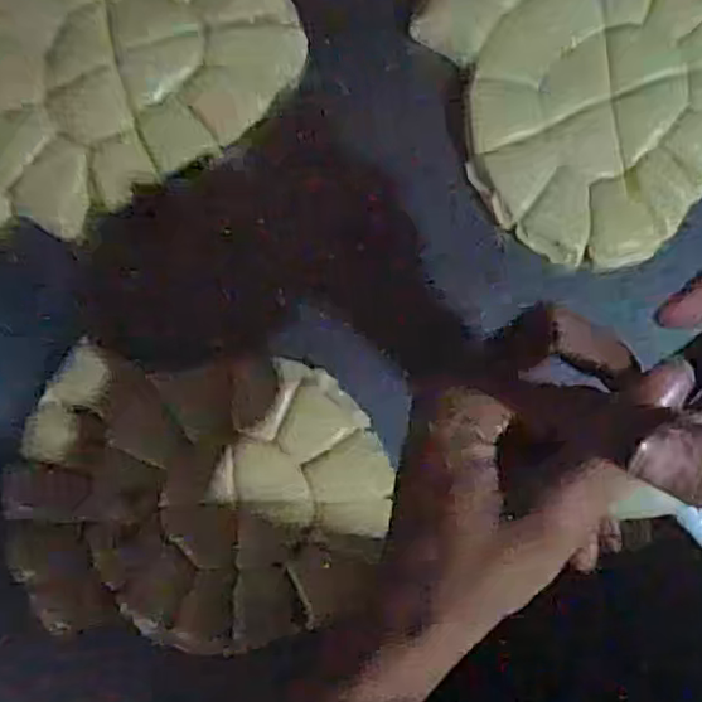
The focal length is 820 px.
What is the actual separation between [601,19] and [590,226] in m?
0.115

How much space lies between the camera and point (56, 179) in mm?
495

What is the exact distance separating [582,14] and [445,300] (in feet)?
0.586

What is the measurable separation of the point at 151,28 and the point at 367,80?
0.119 metres

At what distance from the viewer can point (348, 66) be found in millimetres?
502

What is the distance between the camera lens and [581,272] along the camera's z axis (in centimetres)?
48.4

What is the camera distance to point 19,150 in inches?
19.49

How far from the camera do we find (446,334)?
0.485 metres

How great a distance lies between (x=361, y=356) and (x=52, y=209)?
0.620 feet

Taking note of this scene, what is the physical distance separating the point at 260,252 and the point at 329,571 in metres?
0.189

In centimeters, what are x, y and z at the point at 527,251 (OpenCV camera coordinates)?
(10.3, -5.6, 48.4)

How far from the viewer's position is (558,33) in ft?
1.621

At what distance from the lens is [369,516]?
18.47 inches

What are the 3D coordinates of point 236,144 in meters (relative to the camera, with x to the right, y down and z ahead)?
(-0.063, -0.114, 0.500)

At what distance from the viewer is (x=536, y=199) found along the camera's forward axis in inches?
18.93

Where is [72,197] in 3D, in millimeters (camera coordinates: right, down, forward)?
(-153, -82, 496)

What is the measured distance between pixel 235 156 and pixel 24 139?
4.44 inches

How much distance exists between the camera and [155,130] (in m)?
0.495
